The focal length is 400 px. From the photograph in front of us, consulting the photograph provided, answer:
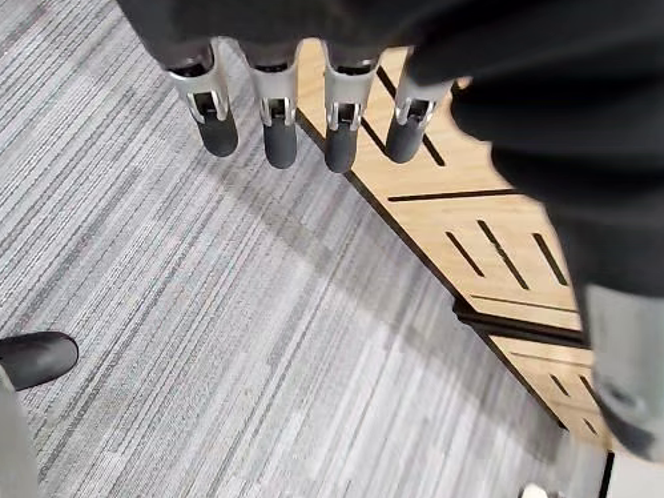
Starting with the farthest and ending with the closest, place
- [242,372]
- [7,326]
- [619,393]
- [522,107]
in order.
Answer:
[242,372], [7,326], [619,393], [522,107]

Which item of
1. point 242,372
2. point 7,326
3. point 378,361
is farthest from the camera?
point 378,361

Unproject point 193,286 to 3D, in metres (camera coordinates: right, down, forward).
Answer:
(-0.224, 0.062, 0.645)

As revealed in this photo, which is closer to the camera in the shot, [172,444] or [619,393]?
[619,393]

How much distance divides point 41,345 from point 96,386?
0.096m

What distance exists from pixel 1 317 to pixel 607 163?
0.631m

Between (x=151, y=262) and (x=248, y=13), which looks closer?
(x=248, y=13)

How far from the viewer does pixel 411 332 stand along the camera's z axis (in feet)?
3.445

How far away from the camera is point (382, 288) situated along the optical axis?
962 mm

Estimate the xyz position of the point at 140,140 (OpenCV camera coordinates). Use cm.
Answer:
(-28.6, -16.1, 59.9)

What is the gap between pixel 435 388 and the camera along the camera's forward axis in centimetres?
113.4

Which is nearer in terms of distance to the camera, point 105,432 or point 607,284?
point 607,284

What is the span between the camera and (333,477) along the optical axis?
2.787 ft

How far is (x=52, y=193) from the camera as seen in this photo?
530mm

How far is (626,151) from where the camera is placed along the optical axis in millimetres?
58

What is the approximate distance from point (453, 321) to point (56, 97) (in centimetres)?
106.3

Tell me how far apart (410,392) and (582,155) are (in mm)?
1073

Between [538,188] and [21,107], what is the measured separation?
25.27 inches

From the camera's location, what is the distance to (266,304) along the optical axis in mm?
735

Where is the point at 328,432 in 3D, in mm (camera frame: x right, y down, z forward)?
(-9, 386, 840)

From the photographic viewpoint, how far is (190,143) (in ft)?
2.125

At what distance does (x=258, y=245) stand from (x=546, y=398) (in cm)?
103.0

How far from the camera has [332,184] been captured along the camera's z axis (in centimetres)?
84.8
